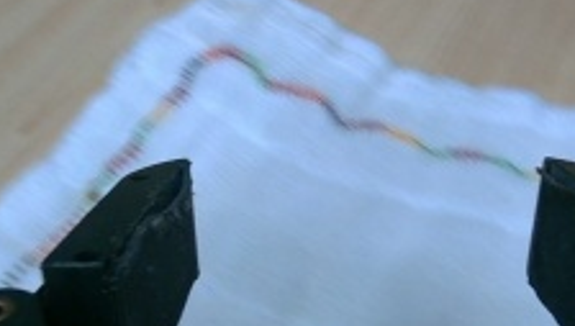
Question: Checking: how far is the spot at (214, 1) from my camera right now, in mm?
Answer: That's 244 mm.

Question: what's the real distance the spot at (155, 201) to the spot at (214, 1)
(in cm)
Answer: roughly 17.0 cm

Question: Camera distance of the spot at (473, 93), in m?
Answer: I'd say 0.198 m.

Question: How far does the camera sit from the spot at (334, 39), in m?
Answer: Approximately 0.222 m.

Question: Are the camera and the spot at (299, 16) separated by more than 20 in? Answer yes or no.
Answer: No.

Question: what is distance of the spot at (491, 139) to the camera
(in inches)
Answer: Approximately 7.3 in.

